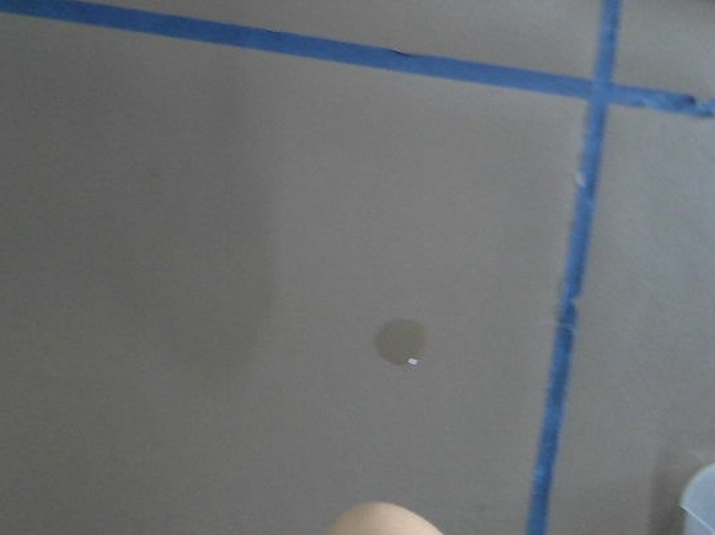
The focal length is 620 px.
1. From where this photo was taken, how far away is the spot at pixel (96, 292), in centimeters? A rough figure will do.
27 centimeters
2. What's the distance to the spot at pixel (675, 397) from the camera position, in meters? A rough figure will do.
0.30 meters
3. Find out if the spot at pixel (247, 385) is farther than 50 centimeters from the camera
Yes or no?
No
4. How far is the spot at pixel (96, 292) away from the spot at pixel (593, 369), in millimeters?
233 millimeters
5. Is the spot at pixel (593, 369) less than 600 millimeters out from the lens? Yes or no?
Yes
